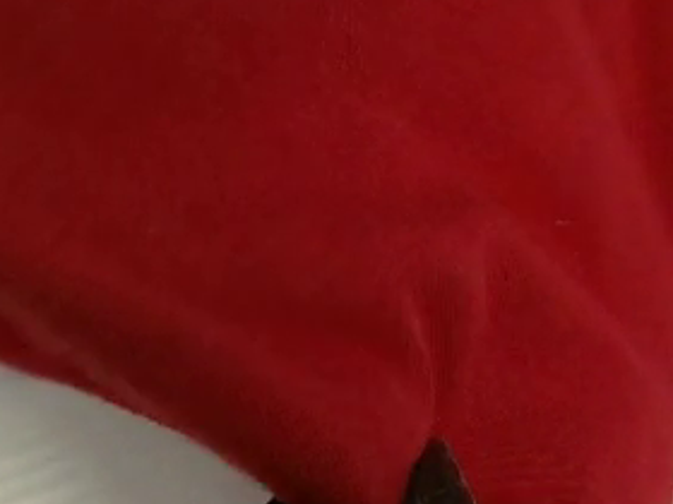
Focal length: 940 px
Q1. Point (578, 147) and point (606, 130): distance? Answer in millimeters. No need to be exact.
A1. 12 mm

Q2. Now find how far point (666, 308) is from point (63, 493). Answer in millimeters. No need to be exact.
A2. 146 mm

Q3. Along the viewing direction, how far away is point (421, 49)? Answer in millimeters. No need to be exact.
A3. 182 mm

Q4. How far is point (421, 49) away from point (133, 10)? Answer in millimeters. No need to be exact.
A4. 55 mm

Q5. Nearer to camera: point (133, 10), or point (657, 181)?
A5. Point (133, 10)

